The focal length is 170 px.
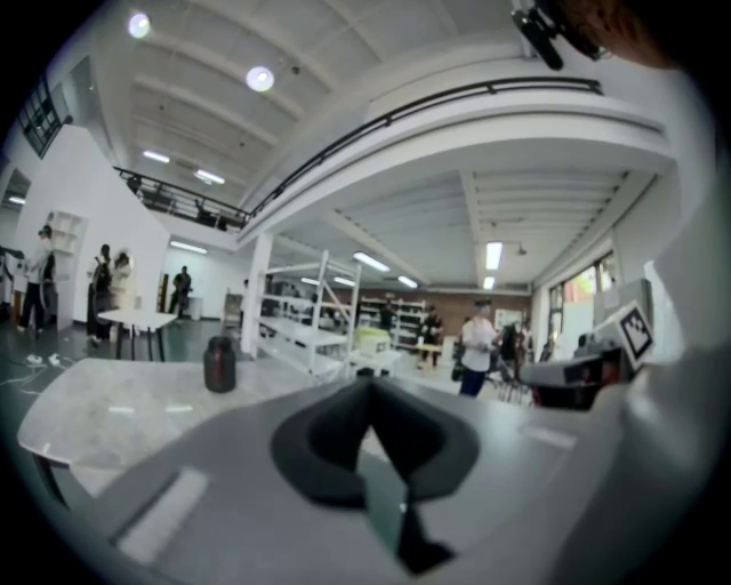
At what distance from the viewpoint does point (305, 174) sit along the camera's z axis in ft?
9.102

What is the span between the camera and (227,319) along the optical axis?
492.9 centimetres

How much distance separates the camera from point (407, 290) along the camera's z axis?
694.4 cm

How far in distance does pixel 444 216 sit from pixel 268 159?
5.847 m

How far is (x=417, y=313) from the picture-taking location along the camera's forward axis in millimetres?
6306

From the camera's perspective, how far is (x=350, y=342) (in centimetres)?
207.3

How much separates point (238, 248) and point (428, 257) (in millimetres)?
5206

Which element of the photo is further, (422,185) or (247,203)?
(247,203)

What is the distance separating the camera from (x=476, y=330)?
199.5 centimetres

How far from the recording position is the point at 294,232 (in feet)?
11.507

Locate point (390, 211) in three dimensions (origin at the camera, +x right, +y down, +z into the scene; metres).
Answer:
(0.350, -1.211, 2.407)

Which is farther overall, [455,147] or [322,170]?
[322,170]

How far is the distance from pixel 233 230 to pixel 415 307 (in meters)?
6.938

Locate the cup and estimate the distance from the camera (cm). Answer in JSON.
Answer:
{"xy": [221, 363], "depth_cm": 50.5}

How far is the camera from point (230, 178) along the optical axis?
5.382m

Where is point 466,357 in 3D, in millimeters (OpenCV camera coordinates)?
(1358, 870, 2067)

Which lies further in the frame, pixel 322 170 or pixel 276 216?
pixel 276 216

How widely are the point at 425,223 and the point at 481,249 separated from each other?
3.715 ft
